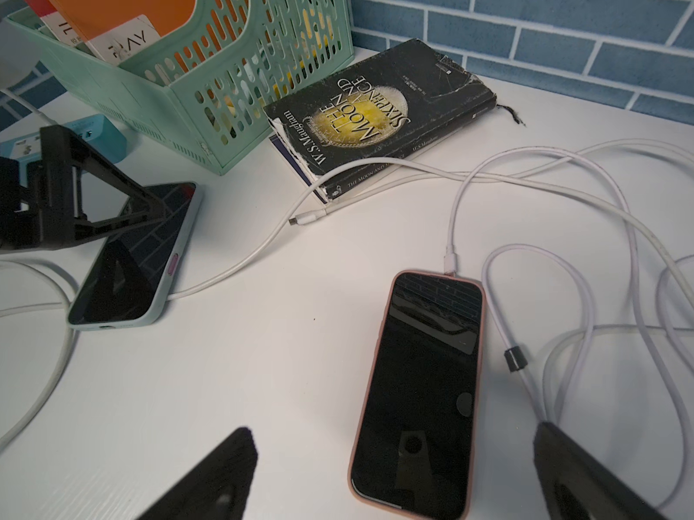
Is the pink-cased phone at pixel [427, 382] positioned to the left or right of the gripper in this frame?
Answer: Right, no doubt.
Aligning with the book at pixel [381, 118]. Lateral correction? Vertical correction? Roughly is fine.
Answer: The offset is 8 mm left and 83 mm up.
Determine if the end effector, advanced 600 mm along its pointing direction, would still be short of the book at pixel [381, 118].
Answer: no
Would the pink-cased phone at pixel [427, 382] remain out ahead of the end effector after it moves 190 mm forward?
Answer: no
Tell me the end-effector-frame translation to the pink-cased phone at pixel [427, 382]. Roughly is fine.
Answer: In the gripper's own frame, the offset from the fingertips to the pink-cased phone at pixel [427, 382] is 27 mm right, 68 mm down and 87 mm forward.
